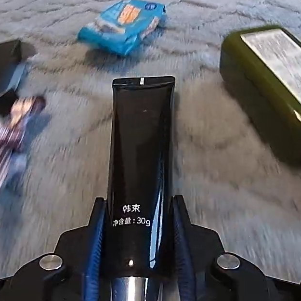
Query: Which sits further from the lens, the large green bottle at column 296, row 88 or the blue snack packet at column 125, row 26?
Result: blue snack packet
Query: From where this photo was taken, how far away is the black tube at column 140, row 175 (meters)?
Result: 0.119
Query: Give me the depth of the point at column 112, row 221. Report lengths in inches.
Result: 4.2
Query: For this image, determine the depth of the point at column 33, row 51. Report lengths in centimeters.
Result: 21.4
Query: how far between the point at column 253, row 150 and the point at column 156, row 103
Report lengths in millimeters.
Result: 54
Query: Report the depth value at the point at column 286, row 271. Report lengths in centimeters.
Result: 10.2
